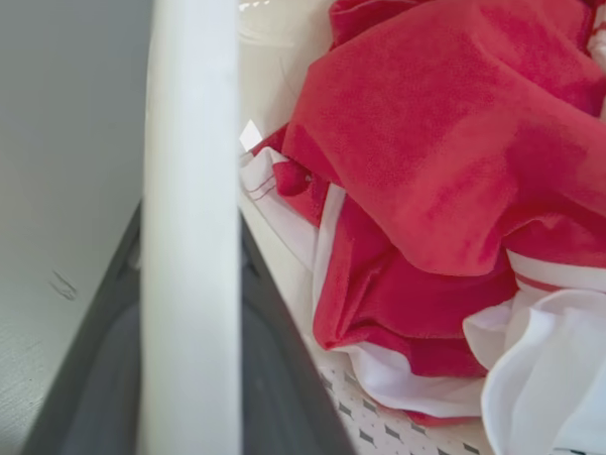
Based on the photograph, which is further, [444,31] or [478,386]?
[478,386]

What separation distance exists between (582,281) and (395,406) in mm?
75

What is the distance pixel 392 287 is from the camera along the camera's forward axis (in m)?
0.202

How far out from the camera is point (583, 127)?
162mm

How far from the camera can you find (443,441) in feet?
0.640

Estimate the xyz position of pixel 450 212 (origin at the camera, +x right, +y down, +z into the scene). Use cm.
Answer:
(4.4, -0.5, 17.0)

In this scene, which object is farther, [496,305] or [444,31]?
[496,305]

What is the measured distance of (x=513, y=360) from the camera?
0.577 feet

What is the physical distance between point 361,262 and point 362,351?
3.5 centimetres

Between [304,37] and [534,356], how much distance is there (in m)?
0.139

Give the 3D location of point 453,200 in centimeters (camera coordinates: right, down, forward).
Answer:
(4.5, -0.9, 16.9)

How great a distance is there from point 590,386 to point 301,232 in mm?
98

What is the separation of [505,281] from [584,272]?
0.024 m

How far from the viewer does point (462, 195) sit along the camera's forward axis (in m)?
0.171

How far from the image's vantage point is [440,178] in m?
0.165

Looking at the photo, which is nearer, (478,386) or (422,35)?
(422,35)

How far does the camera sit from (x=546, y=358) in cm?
17.4

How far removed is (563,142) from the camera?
0.164m

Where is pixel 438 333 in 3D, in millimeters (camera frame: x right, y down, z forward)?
(48, 39, 206)

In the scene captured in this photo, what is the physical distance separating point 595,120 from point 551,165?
1.7 centimetres

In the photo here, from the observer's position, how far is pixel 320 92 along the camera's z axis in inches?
6.93
